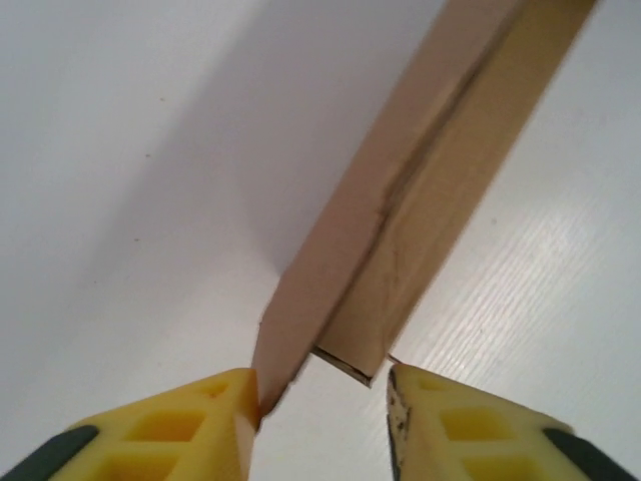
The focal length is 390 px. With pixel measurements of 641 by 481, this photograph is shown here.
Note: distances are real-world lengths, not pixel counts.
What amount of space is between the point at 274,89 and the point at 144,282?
0.131 meters

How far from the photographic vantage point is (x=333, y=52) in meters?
0.219

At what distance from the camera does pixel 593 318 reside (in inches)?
8.95

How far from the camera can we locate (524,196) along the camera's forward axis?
224mm

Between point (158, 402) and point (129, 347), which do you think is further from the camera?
point (129, 347)

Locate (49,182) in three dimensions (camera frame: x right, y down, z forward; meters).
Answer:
(-0.150, -0.032, 0.218)

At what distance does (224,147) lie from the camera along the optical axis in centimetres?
21.9

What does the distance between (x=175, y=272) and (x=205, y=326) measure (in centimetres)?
3.5

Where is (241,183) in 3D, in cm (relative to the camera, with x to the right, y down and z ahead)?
(-4.2, -3.2, 22.0)

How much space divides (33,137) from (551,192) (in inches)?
11.62

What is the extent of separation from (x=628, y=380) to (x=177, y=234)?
0.904ft

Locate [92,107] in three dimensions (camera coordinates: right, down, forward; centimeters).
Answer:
(-12.5, -7.4, 21.7)

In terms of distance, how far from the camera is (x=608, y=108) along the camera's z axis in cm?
22.4

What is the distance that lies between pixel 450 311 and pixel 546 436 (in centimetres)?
17.0

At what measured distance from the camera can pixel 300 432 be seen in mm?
225

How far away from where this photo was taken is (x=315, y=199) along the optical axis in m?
0.221

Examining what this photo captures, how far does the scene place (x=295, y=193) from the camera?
22.1 centimetres

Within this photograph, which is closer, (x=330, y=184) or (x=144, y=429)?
(x=144, y=429)

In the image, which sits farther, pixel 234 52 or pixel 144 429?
pixel 234 52

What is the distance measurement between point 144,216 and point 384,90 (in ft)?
0.499

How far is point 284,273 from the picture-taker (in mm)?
216
